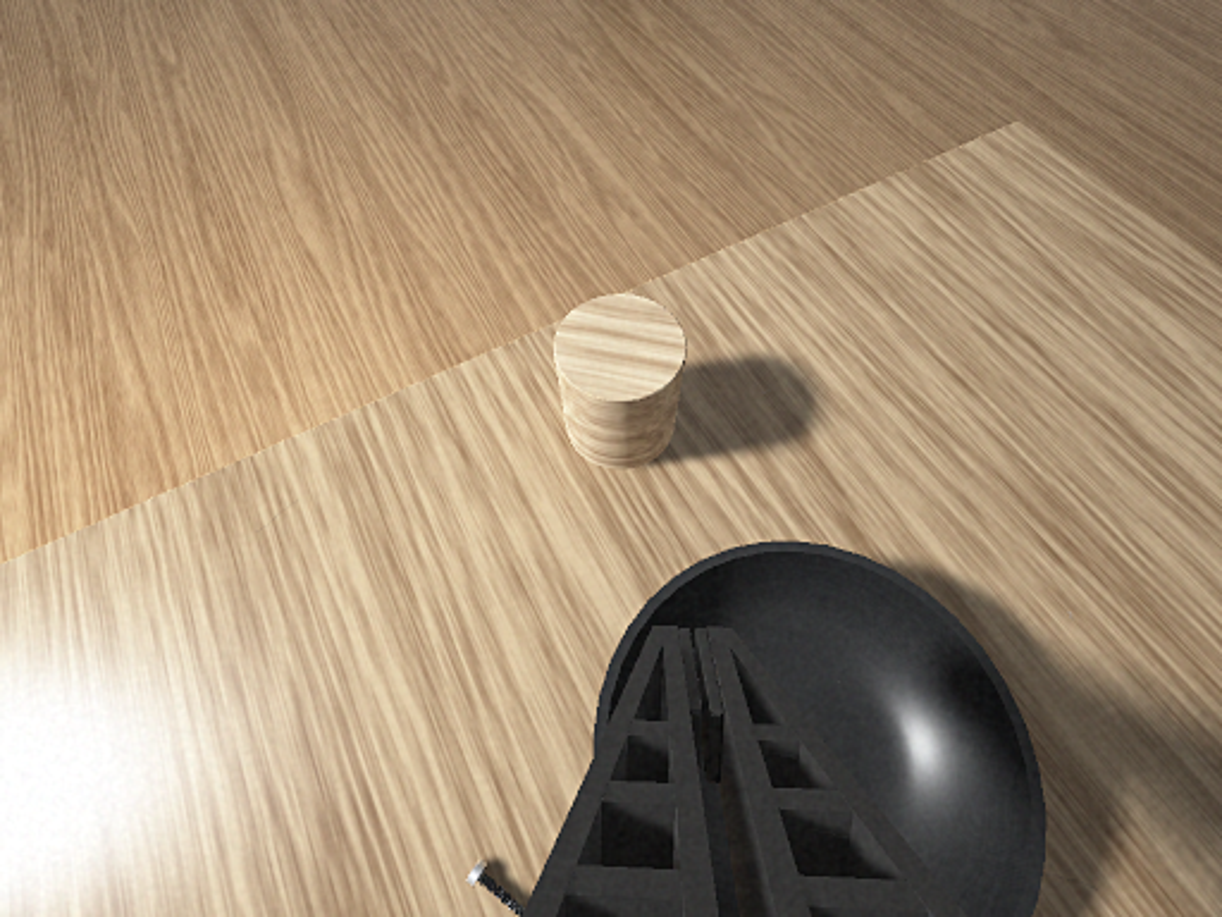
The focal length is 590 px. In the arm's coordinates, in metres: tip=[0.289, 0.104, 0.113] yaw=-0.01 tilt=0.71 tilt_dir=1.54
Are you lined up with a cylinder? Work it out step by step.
Cylinder: at (619, 378)
Where the gripper would land, going straight down: (664, 694)
Gap right in the picture ≈ -0.015 m
Gap up in the picture ≈ 0.082 m
Picture right, in the arm's axes = (cos(yaw), sin(yaw)) = (cos(-0.01), sin(-0.01)) = (1.000, -0.010)
Picture up, in the arm's axes = (-sin(yaw), cos(yaw)) = (0.010, 1.000)
Move = gap right · picture right + gap up · picture up = -0.015 · (1.000, -0.010) + 0.082 · (0.010, 1.000) = (-0.014, 0.082) m
Target = tip + move = (0.289, 0.104) + (-0.014, 0.082) = (0.275, 0.186) m
Length of the move = √((-0.014)² + 0.082²) = 0.083 m
Lined up (within 0.02 m)? 0.083 ≥ 0.02, so no
